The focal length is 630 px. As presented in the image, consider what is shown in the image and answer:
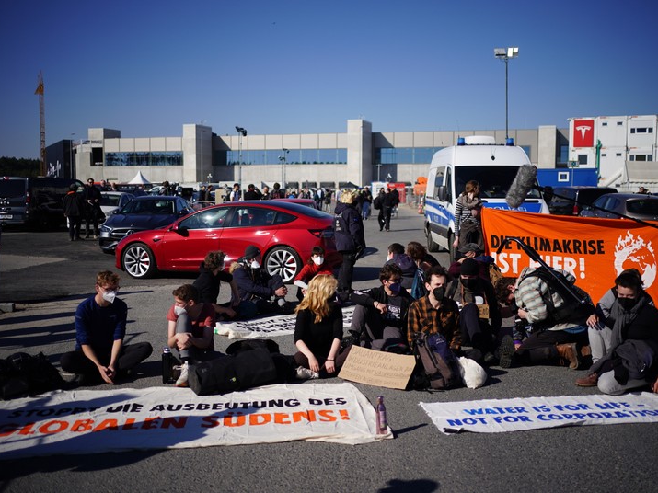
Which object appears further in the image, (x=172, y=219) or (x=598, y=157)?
(x=598, y=157)

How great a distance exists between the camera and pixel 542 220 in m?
9.55

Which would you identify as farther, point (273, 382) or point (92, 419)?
point (273, 382)

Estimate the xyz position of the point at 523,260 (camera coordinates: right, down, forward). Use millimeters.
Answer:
(3171, 233, 10209)

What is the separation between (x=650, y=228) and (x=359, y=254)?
4.63 meters

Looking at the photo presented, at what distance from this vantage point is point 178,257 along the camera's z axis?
12.8m

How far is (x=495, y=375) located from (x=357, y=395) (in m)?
1.66

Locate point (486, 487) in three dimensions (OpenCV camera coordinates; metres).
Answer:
(1.01, 1.54, 4.00)

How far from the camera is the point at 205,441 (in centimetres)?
473

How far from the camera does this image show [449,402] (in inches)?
222

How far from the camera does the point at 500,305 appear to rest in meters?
7.83

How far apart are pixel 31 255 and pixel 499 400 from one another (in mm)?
15639

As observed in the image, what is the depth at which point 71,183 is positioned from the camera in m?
26.9

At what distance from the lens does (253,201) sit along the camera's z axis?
13.0m

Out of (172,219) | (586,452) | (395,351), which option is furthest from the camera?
(172,219)

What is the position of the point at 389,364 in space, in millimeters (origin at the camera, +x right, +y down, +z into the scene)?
(601, 1169, 6213)

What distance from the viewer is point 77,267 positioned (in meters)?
15.4

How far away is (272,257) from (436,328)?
6319 mm

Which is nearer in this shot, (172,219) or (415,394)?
(415,394)

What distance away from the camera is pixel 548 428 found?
4.98 metres

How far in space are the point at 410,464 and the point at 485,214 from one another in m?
6.42

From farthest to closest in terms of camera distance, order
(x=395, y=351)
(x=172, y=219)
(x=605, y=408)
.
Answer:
1. (x=172, y=219)
2. (x=395, y=351)
3. (x=605, y=408)

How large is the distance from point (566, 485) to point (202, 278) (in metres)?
5.28
